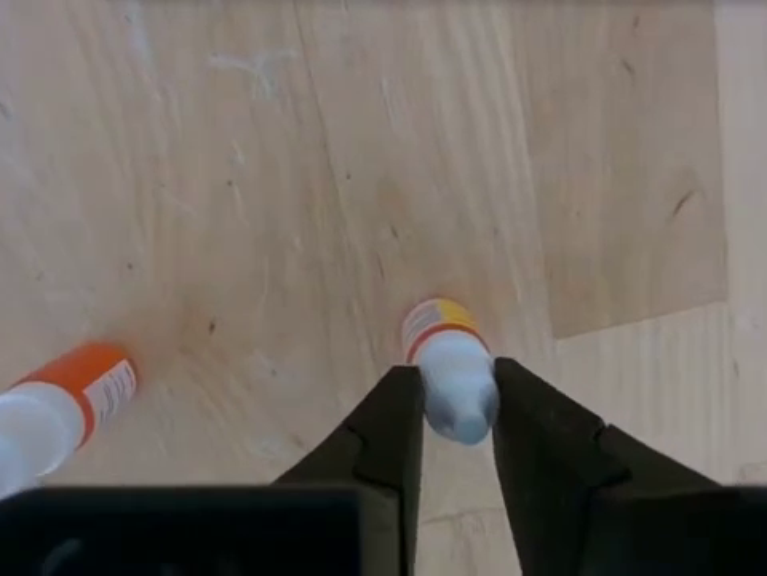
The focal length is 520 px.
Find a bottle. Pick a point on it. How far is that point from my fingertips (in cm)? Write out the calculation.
Where the fingertips would meet: pixel (453, 378), depth ≈ 10.9 cm
Bottle: pixel (39, 421), depth ≈ 9.7 cm
Forward = object depth - fingertip depth = 9.7 - 10.9 = -1.2 cm
Right of the fingertips ≈ -8.0 cm
Down from the fingertips ≈ 0.6 cm
Distance = √(forward² + right² + down²) = √((-1.2)² + (-8.0)² + 0.6²) = 8.1 cm
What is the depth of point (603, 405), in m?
0.140
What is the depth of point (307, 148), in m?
0.119
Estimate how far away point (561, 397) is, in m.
0.084
